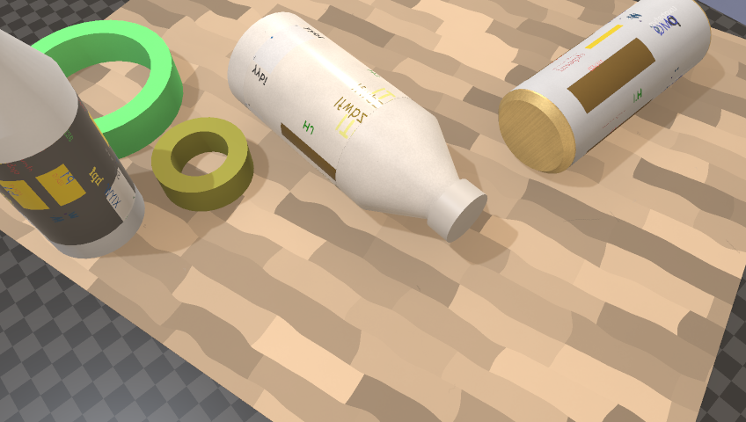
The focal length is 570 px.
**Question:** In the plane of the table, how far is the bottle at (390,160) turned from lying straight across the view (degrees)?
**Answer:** 46

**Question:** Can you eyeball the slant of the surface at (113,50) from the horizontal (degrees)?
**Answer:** 90

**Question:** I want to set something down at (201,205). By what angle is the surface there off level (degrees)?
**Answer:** 90

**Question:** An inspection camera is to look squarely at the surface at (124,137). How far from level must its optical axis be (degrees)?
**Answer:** 0

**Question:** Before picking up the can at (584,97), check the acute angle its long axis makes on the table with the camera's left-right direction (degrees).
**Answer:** 40

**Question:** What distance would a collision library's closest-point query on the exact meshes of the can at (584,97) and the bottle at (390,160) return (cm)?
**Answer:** 4

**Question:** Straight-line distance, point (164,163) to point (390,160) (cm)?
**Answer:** 13

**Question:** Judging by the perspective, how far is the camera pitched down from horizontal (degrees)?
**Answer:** 58

